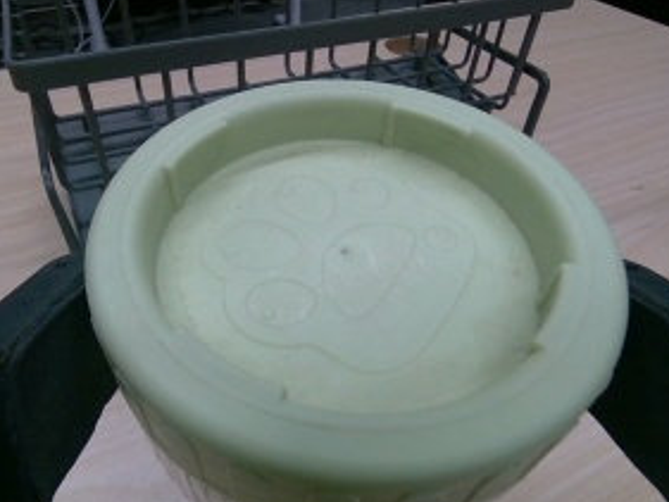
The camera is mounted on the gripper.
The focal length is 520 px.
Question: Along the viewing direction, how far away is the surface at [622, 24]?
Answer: Looks like 50.5 centimetres.

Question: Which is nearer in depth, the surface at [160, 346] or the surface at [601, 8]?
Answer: The surface at [160, 346], I think.

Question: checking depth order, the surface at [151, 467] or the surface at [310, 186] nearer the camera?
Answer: That would be the surface at [310, 186].

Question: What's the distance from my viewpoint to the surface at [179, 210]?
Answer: I'd estimate 8.7 centimetres.

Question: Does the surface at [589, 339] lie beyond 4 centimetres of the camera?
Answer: yes

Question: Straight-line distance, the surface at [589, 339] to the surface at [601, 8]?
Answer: Best guess: 58.6 centimetres.

